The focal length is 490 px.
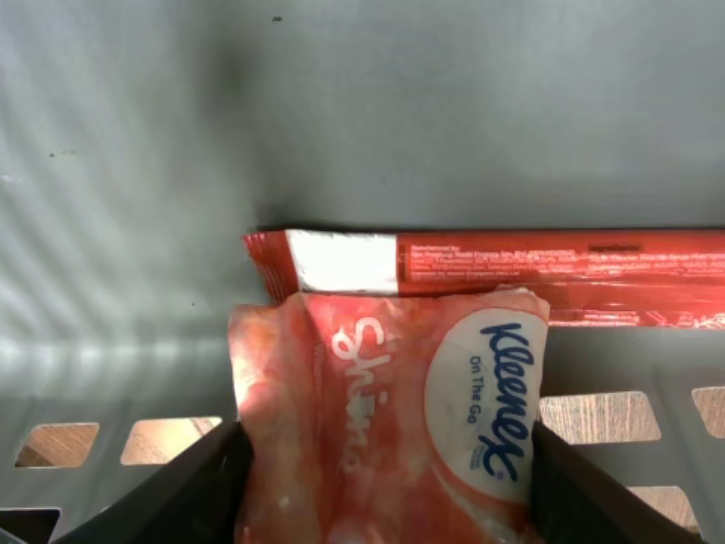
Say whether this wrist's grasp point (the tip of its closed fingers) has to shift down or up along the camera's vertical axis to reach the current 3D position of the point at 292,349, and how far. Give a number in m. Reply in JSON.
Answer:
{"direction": "up", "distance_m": 0.018}

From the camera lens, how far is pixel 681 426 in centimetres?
11.0

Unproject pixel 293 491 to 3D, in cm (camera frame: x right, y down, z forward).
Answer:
(-1.2, 3.9, 8.6)

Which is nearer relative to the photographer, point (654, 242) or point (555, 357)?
point (654, 242)

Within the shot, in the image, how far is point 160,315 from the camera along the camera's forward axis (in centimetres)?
13.2

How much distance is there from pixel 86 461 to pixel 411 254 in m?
0.102

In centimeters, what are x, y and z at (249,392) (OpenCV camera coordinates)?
(-2.1, 2.3, 9.5)

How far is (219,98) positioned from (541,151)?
6.3 centimetres

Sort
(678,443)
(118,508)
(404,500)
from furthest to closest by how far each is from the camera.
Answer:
(678,443)
(404,500)
(118,508)

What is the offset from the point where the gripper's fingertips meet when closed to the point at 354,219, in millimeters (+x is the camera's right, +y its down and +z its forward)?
(-5, -45, 14)

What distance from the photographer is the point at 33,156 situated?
4.17 inches

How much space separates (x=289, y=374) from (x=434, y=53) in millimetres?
65

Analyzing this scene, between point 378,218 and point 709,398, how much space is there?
0.092 metres

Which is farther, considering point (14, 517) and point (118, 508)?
point (14, 517)

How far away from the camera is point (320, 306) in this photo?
0.350 ft

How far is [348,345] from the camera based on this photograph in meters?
0.101

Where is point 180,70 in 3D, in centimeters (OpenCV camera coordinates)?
(-3.4, -3.7, 9.2)

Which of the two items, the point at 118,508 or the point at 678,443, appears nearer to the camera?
the point at 118,508

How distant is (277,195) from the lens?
0.107 m

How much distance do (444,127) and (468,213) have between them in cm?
2.0

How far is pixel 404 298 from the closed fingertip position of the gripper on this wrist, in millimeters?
31

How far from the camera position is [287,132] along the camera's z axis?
0.098m

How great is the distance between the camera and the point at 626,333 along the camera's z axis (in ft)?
0.391

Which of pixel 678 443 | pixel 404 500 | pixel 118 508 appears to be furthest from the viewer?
pixel 678 443

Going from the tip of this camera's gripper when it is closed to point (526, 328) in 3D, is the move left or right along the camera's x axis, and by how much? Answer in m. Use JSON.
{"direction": "right", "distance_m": 0.028}

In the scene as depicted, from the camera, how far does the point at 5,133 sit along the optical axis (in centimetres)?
10.3
